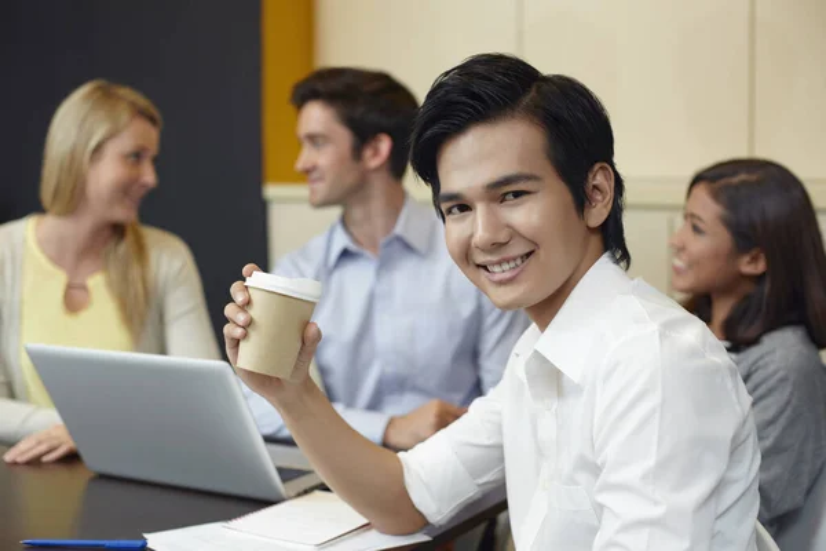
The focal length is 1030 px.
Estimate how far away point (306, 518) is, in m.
1.54
